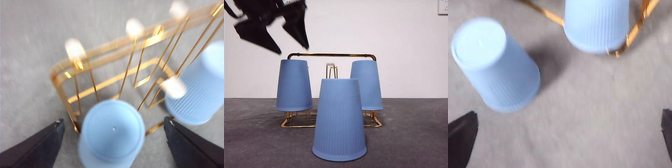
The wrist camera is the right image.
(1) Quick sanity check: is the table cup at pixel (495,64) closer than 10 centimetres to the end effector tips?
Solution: no
